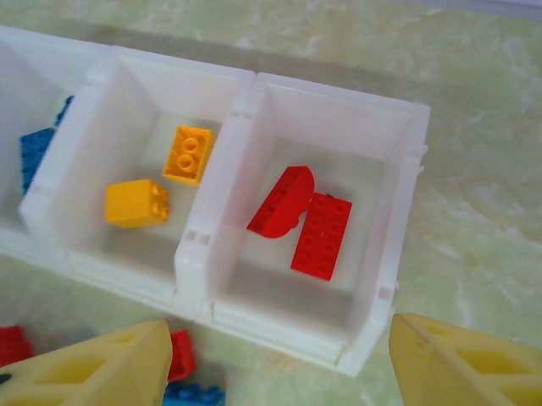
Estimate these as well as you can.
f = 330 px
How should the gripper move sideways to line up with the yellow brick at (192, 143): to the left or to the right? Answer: Left
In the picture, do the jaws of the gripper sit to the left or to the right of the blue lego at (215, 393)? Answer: Right
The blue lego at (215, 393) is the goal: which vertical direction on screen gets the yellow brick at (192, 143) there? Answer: Down
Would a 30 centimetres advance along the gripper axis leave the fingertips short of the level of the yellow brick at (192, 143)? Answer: No
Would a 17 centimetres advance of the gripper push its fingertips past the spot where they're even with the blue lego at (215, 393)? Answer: Yes
